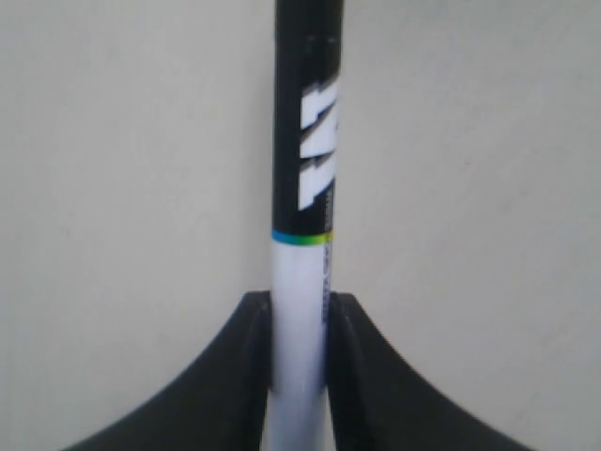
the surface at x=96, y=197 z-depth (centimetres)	22
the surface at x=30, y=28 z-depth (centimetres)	21
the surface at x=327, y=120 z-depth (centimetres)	9
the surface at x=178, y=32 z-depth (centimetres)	16
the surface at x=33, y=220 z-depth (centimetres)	26
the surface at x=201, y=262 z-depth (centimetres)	20
